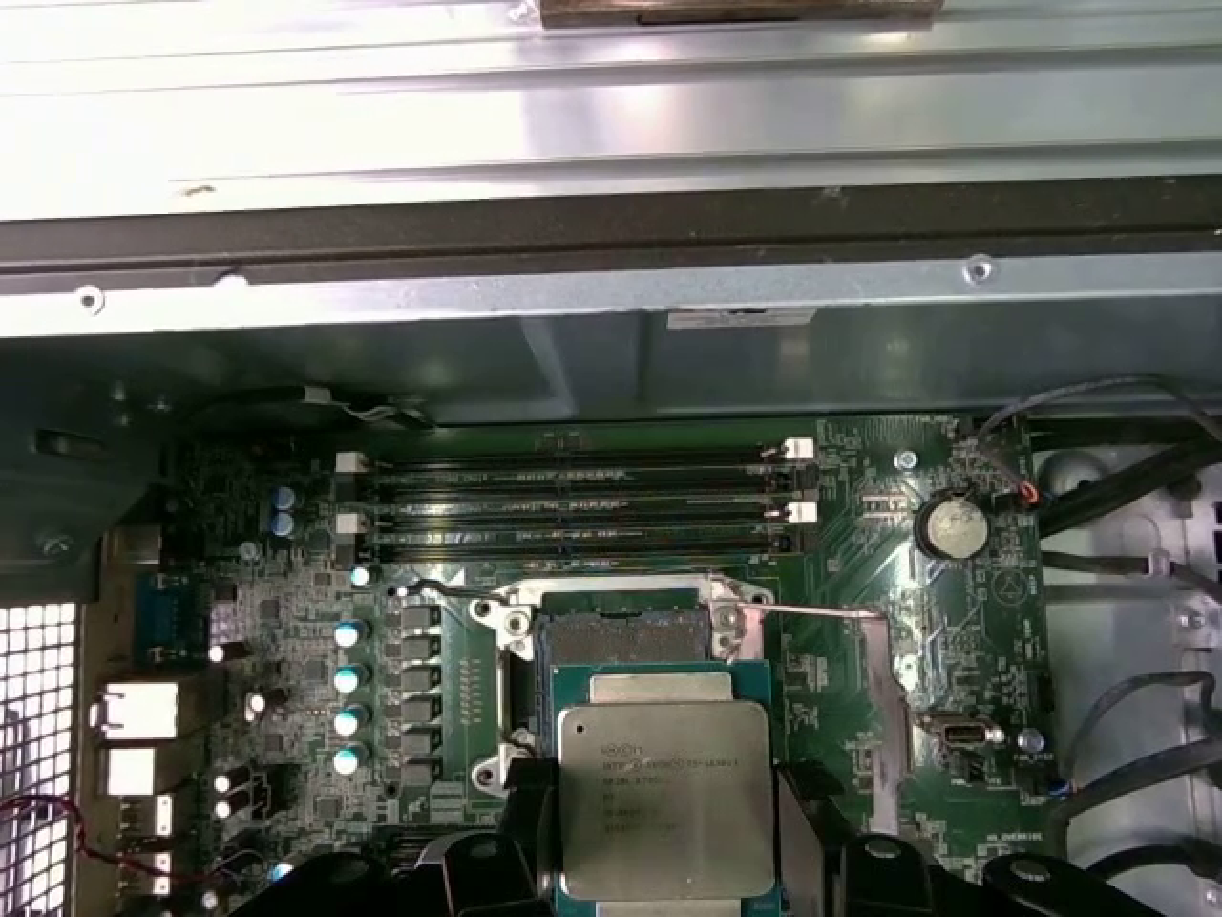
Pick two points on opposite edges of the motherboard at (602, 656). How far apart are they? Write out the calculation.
Real span ≈ 28.1 cm
Endpoints: (221, 673), (1045, 638)
Span in pixels = √((1045 - 221)² + (673 - 638)²) = 825 px
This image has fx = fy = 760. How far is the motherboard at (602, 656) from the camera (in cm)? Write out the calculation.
Depth = focal length × real span / span in pixels = 760 × 28.1 / 825 = 25.9 cm
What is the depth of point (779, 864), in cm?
14.1
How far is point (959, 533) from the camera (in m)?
0.251
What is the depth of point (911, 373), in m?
0.204
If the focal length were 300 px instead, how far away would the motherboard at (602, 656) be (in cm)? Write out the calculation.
Depth = focal length × real span / span in pixels = 300 × 28.1 / 825 = 10.2 cm
